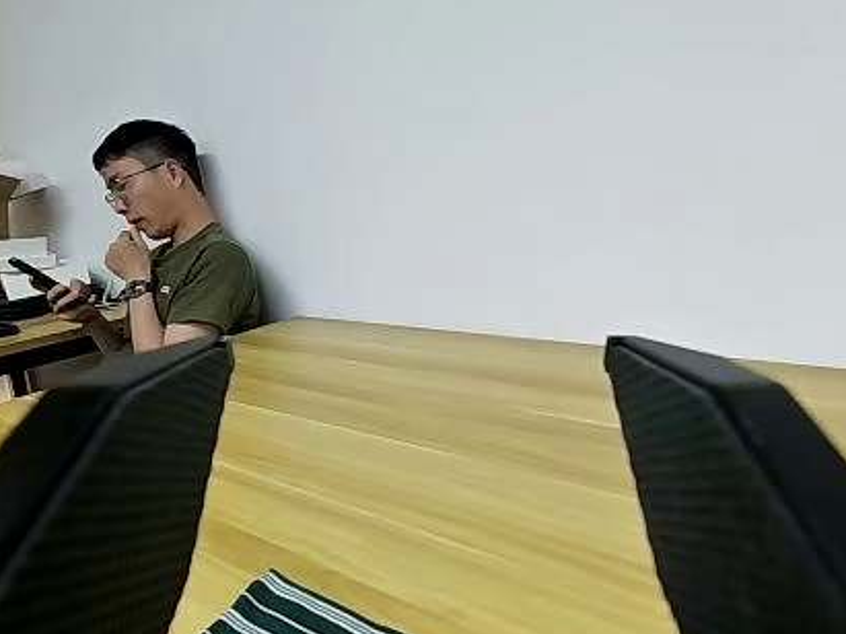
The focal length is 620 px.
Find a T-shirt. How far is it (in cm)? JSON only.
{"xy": [204, 276], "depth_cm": 115.3}
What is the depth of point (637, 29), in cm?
72.7
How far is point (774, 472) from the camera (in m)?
0.062
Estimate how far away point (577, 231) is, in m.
0.838
